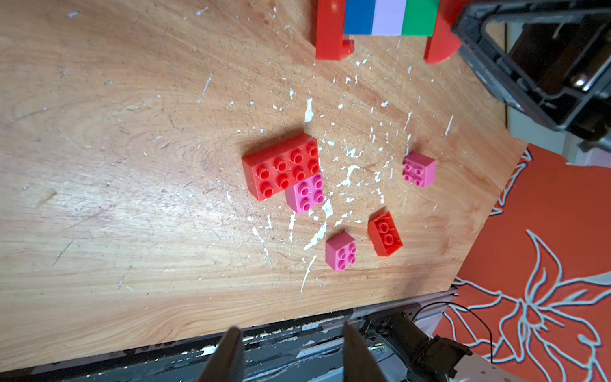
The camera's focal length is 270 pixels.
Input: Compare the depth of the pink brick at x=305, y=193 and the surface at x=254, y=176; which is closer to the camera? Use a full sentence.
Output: Of the surface at x=254, y=176 and the pink brick at x=305, y=193, the one nearer the lens is the surface at x=254, y=176.
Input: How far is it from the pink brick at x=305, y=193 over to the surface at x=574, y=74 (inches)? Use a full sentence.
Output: As the crow flies, the pink brick at x=305, y=193 to the surface at x=574, y=74 is 7.2 in.
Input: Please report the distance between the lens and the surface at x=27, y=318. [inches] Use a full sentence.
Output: The camera sees the surface at x=27, y=318 at a depth of 6.6 in.
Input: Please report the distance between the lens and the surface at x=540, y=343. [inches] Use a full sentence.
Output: In camera coordinates, the surface at x=540, y=343 has a depth of 25.4 in.
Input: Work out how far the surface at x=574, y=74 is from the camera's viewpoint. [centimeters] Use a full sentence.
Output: The camera sees the surface at x=574, y=74 at a depth of 16.3 cm.
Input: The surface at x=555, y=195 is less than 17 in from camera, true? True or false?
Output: False.
